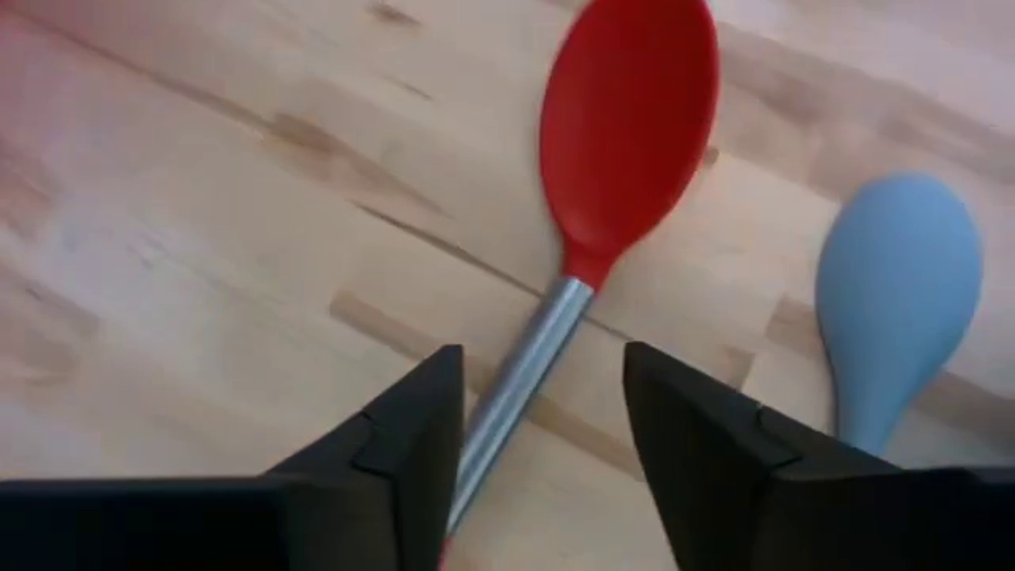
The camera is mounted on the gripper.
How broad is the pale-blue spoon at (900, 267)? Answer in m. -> 0.05 meters
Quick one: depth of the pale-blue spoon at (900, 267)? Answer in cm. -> 19 centimeters
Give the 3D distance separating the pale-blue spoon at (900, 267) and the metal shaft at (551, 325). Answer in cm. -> 13 centimeters
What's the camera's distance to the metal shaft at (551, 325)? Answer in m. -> 0.19 meters
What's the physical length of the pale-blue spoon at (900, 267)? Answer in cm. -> 9 centimeters
